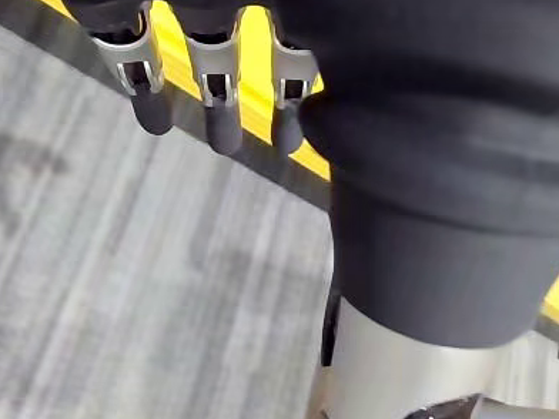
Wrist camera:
Am I right that the surface at (467, 215) is closer to the camera than the surface at (63, 183), or not?
yes

Give the depth of the surface at (216, 168) relative to the camera. Use m. Roughly is fine. Digits only.
0.73

camera to the surface at (365, 307) distance pls
Use m. Roughly is fine. Digits only.
0.08

How much is the distance from the surface at (365, 307) to the surface at (213, 368) in m? Roughly is fine. Digits only.
0.67

Quick one: depth of the surface at (496, 96) in m? Roughly is fine. Digits only.
0.05

Let me know the depth of the surface at (213, 368). Use m. Roughly is fine. Digits only.
0.70

